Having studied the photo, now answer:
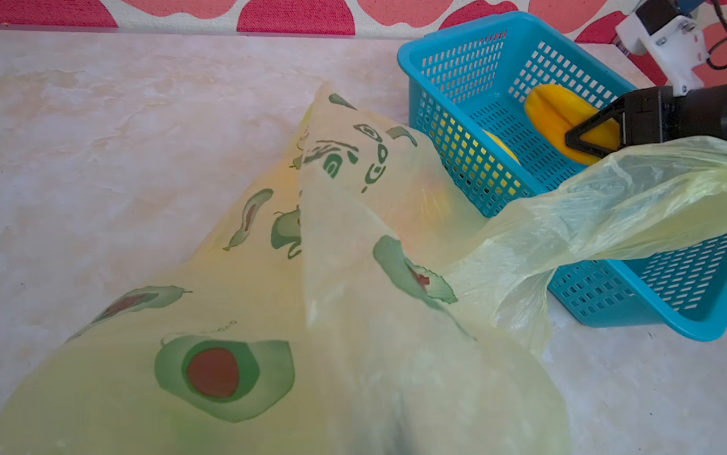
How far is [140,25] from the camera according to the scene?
0.486 metres

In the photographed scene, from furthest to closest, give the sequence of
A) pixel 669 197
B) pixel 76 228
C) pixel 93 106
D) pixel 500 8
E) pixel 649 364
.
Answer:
pixel 500 8 > pixel 93 106 > pixel 649 364 > pixel 76 228 > pixel 669 197

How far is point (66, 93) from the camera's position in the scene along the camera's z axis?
38.8 cm

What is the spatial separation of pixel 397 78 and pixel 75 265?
0.419 metres

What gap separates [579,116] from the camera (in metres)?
0.342

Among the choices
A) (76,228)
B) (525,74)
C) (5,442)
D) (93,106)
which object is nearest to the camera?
(5,442)

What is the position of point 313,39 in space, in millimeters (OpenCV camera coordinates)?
(-74, -262, 519)

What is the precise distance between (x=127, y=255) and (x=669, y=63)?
48.3 centimetres

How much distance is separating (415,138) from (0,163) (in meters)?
0.378

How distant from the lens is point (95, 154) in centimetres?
35.7

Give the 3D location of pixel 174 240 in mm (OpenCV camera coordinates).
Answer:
(-165, 9, 328)

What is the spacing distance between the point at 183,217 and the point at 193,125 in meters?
0.114

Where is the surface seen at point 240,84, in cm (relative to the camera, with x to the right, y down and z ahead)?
(-15.3, -16.8, 44.4)

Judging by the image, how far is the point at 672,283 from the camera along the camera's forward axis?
0.331m

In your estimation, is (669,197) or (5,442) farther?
(5,442)

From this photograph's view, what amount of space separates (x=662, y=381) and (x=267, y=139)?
458 millimetres

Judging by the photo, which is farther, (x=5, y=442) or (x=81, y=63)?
(x=81, y=63)

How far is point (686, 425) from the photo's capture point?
0.328 meters

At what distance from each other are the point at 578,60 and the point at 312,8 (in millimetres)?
380

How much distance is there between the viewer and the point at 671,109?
27.5 cm

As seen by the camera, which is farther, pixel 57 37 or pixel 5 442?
pixel 57 37

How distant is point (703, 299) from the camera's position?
0.283 meters

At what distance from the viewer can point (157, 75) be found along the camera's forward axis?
42.6 cm
